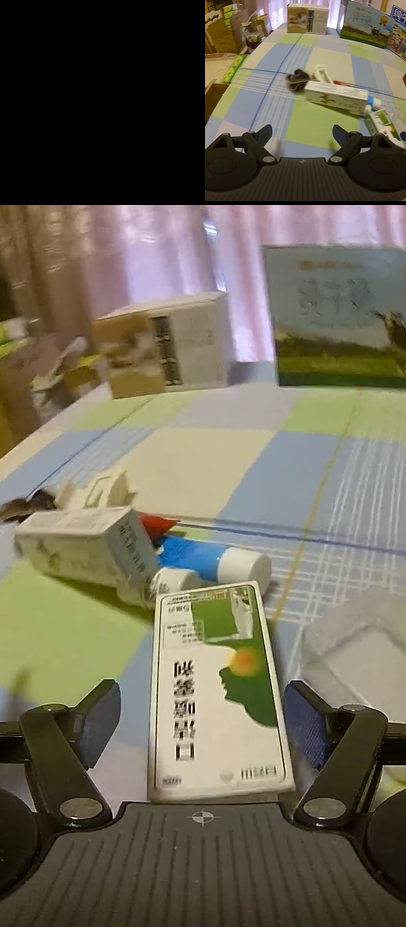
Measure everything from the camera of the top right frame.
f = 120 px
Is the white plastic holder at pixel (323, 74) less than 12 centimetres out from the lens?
Nope
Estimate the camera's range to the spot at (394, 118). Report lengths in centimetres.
Around 24.2 centimetres
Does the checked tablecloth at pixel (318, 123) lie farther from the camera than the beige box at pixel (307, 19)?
Nope
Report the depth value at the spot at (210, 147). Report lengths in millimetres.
Around 59 millimetres
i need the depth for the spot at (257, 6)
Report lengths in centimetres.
Around 104.5 centimetres
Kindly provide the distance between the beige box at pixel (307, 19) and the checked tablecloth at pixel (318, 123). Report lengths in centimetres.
Around 44.2 centimetres
